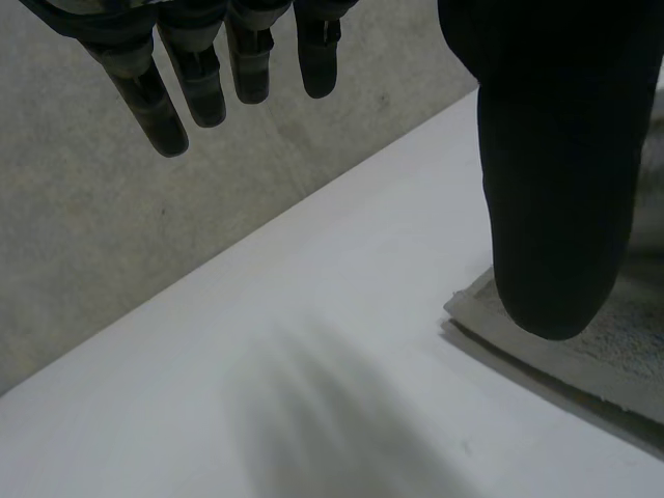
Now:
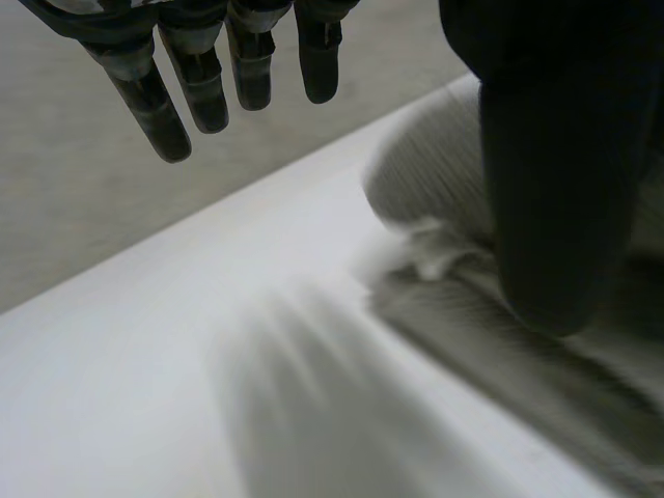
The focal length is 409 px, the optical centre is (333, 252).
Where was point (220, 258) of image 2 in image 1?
[293, 279]
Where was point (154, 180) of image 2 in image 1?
[203, 207]
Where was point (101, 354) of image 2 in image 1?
[197, 385]
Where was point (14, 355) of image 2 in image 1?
[97, 393]
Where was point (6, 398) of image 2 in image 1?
[108, 437]
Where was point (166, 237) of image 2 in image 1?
[221, 263]
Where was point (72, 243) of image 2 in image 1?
[129, 277]
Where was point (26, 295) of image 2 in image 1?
[88, 332]
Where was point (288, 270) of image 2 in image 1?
[378, 284]
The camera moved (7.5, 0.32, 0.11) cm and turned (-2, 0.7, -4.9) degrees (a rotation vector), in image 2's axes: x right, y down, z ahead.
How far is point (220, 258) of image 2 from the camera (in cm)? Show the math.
In image 1: (293, 279)
Lens distortion: small
Without the rotation = (293, 279) rotated by (2, -0.7, 4.9) degrees = (286, 261)
Shift in x = 286 - 220 = 66 px
Pixels from centre = 286 - 333 = -47 px
Depth = (focal length · move right - pixels from centre · move ahead) / shift = (409 · 7.5 - (-47) · 0.11) / 66 = (3067.5 - (-5.17)) / 66 = 3072.67 / 66 = 46.6 cm
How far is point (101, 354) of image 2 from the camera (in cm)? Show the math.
In image 1: (197, 385)
Lens distortion: small
Without the rotation = (197, 385) rotated by (2, -0.7, 4.9) degrees = (183, 358)
Shift in x = 183 - 101 = 82 px
Pixels from centre = 183 - 333 = -150 px
Depth = (focal length · move right - pixels from centre · move ahead) / shift = (409 · 7.5 - (-150) · 0.11) / 82 = (3067.5 - (-16.5)) / 82 = 3084 / 82 = 37.6 cm
